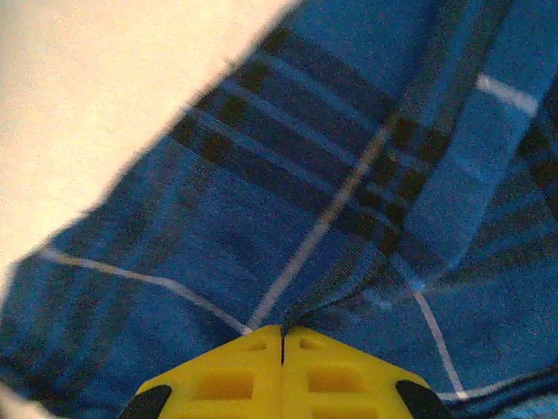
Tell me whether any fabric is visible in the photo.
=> Yes, there is fabric in view.
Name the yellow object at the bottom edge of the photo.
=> The gripper's fingers.
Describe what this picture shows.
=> A yellow gripper is closed at a crumpled blue plaid cloth lying on a pale surface.
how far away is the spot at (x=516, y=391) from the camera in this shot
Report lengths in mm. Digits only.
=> 113
